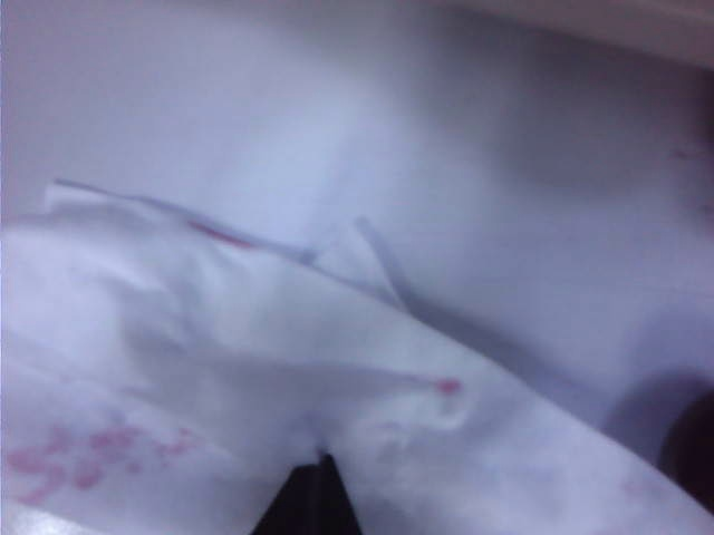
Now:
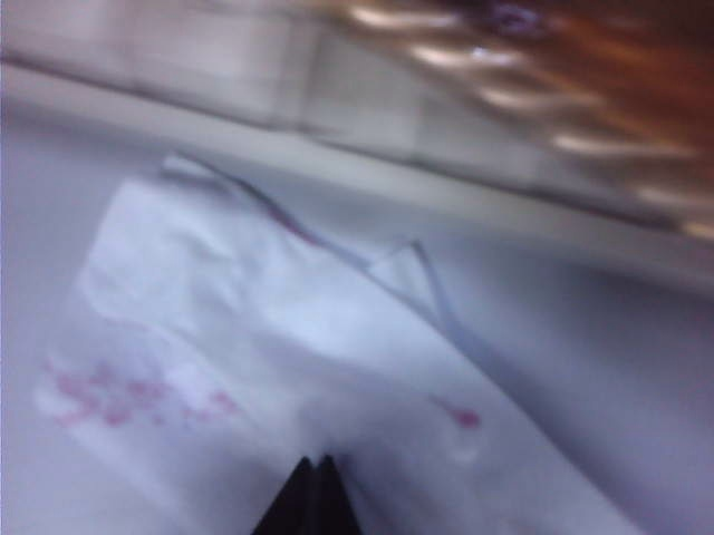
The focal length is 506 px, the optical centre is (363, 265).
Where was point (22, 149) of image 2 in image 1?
out of view
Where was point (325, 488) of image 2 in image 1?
on the gripper
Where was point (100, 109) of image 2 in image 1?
out of view
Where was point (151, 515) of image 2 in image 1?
out of view
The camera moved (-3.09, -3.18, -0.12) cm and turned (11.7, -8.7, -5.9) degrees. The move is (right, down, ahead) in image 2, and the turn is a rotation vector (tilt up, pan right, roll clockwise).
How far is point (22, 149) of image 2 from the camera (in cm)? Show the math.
In image 1: out of view, so can't triangulate
Estimated depth ≈ 12.8 cm
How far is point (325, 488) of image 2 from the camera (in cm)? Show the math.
In image 1: it moves with the camera, so can't triangulate
Estimated depth ≈ 8.6 cm
